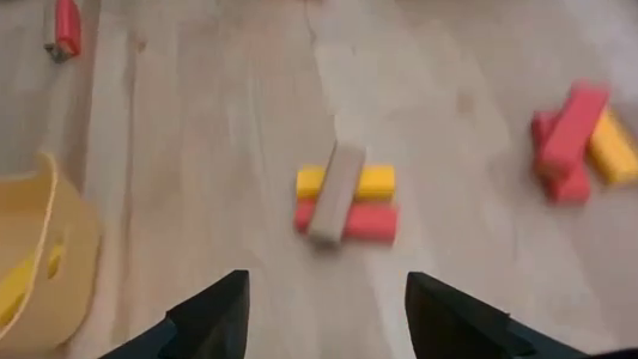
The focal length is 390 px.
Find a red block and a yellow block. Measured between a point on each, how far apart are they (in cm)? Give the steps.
Red block: at (561, 150), depth ≈ 27.1 cm
Yellow block: at (620, 162), depth ≈ 27.6 cm
Difference across the image ≈ 4.6 cm
Depth difference = 27.6 - 27.1 = 0.5 cm
Straight-line distance = √(difference across the image² + depth difference²) = √(4.6² + 0.5²) = 4.6 cm
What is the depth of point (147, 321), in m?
0.293
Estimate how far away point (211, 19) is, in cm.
42.4
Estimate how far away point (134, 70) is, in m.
0.408
